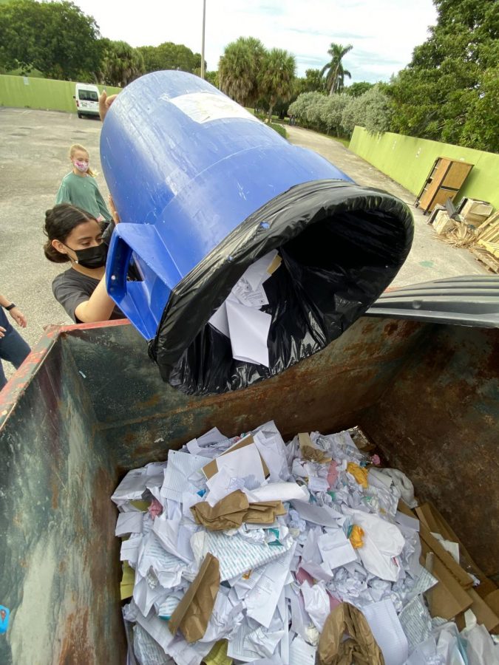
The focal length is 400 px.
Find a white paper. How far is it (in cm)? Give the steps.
Location: (234, 552)
Edges: (191, 547), (284, 553)
Apparent size = √((284 − 191)² + (553 − 547)²) = 93 px
Real size ≈ 26.5 cm
Distance = focal length × real size / apparent size = 400 × 26.5 / 93 = 114.0 cm
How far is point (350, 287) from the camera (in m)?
1.045
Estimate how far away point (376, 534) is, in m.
1.343
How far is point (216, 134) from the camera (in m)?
0.887
